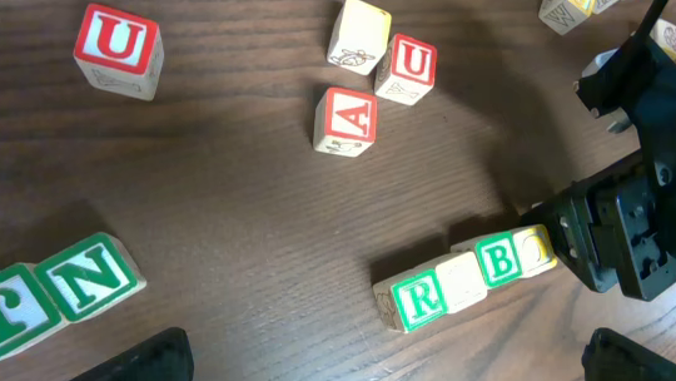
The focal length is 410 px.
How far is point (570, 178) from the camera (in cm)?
33.6
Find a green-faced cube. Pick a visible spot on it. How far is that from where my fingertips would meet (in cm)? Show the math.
Where the fingertips would meet: at (380, 352), depth ≈ 9.5 cm
Green-faced cube: at (88, 277), depth ≈ 17.3 cm
Ahead = object depth - fingertip depth = 17.3 - 9.5 = 7.8 cm
Right of the fingertips ≈ -12.7 cm
Down from the fingertips ≈ -0.4 cm
Distance = √(ahead² + right² + down²) = √(7.8² + (-12.7)² + (-0.4)²) = 14.9 cm
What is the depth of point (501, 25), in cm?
33.3
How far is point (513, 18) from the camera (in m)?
0.341
